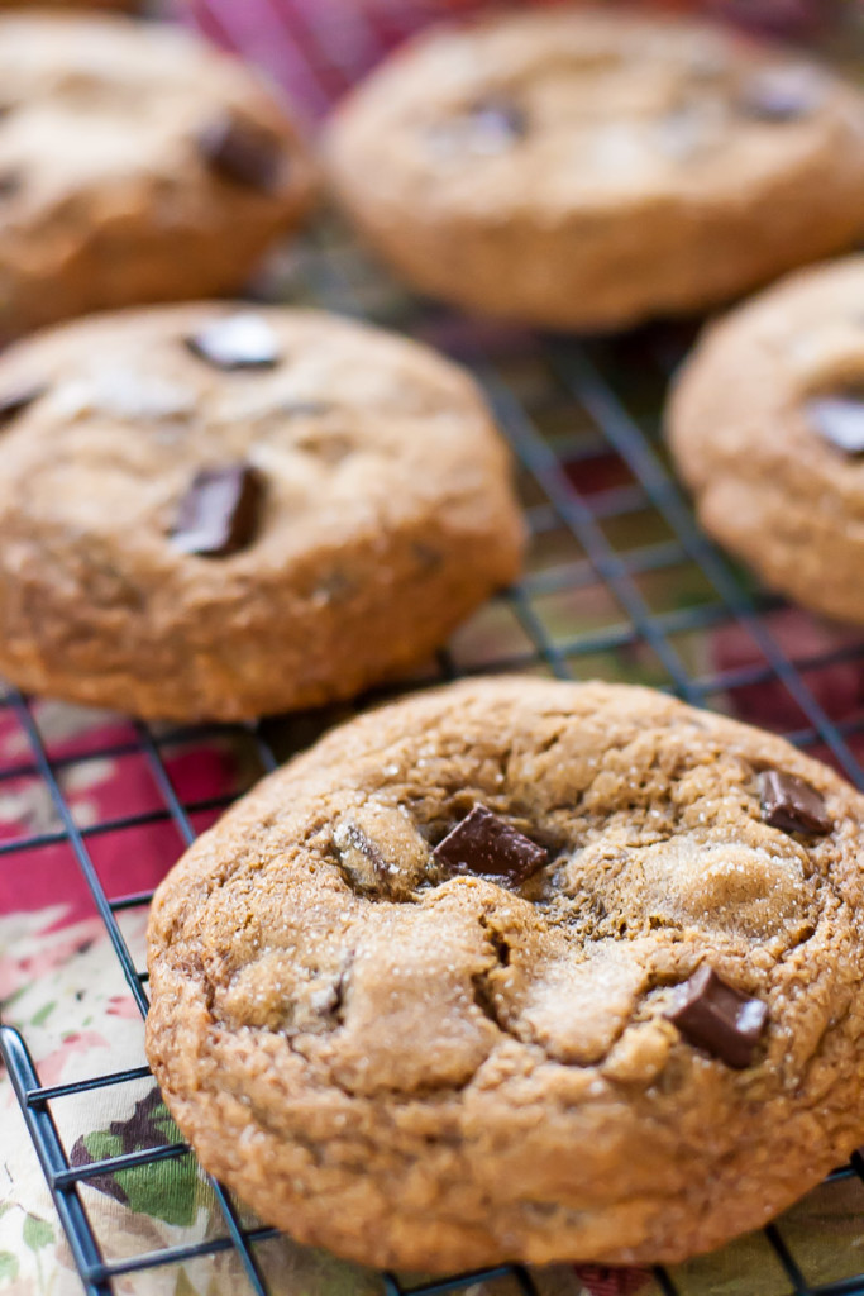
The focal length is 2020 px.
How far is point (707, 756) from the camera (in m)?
0.25
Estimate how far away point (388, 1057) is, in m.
0.21
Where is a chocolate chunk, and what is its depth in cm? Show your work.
Position in the image: (490, 849)
Endpoints: (444, 839), (545, 861)
Apparent size = √((545 - 444)² + (861 - 839)²) = 103 px
True size ≈ 1.2 cm
Depth = focal length × true size / apparent size = 2020 × 1.2 / 103 = 23.5 cm
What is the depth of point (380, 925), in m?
0.23
